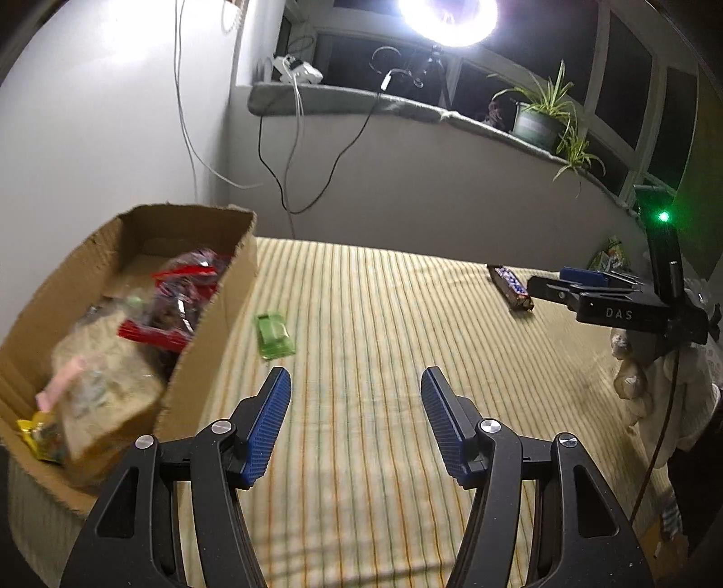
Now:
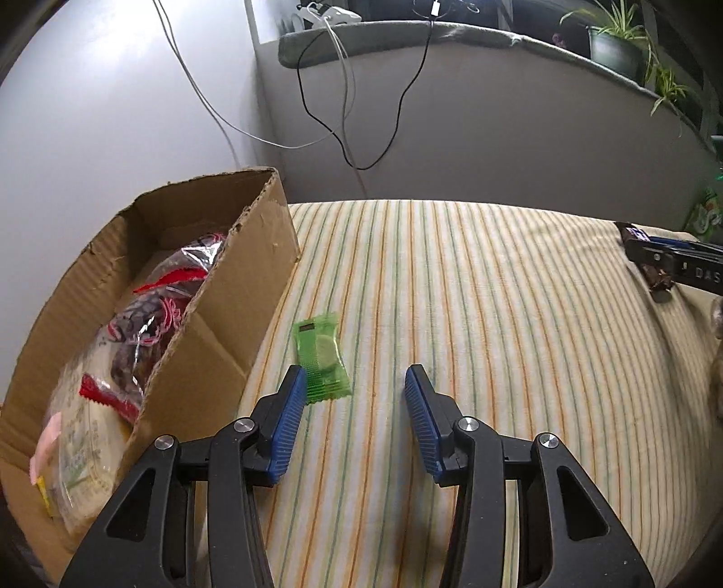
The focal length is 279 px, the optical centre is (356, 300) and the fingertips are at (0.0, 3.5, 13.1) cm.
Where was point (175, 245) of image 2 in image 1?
[161, 252]
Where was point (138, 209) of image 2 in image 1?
[133, 216]
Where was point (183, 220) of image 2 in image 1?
[171, 234]
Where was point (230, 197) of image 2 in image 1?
[215, 225]
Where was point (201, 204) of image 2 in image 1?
[191, 225]
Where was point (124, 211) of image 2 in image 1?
[123, 215]
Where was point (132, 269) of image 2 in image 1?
[120, 264]
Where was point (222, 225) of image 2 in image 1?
[203, 244]
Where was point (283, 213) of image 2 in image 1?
[254, 243]
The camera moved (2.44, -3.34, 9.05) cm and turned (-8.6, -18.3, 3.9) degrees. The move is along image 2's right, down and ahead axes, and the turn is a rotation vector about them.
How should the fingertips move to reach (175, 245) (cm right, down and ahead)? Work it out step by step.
Same point in image 1: (161, 252)
Lens distortion: too large to triangulate
Estimated depth: about 20.8 cm
Right of the camera: about -16.2 cm
Down from the camera: about -4.9 cm
Offset = (right, down, depth) - fingertips = (-16.2, -4.9, 20.8) - (0.0, 3.5, 13.1) = (-16.2, -8.4, 7.7) cm
Is that point where the fingertips would close? no
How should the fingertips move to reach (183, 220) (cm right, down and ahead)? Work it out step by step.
Same point in image 1: (171, 234)
Lens distortion: too large to triangulate
Estimated depth: about 19.1 cm
Right of the camera: about -14.2 cm
Down from the camera: about -6.6 cm
Offset = (right, down, depth) - fingertips = (-14.2, -6.6, 19.1) - (0.0, 3.5, 13.1) = (-14.2, -10.1, 6.0) cm
Is that point where the fingertips would close? no
